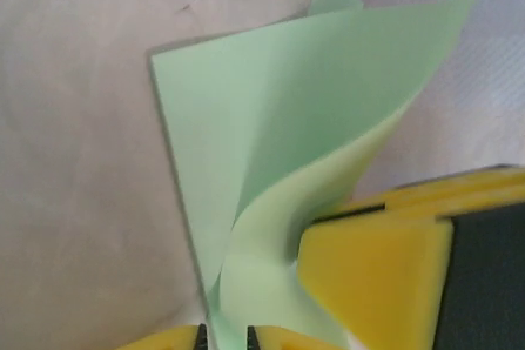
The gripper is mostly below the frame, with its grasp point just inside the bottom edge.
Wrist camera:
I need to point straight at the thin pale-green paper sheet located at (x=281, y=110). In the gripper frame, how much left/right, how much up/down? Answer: 1.4 centimeters right, 3.6 centimeters up.
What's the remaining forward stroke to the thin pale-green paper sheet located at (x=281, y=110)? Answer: 4.1 centimeters.
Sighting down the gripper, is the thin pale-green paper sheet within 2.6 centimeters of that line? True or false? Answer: False.
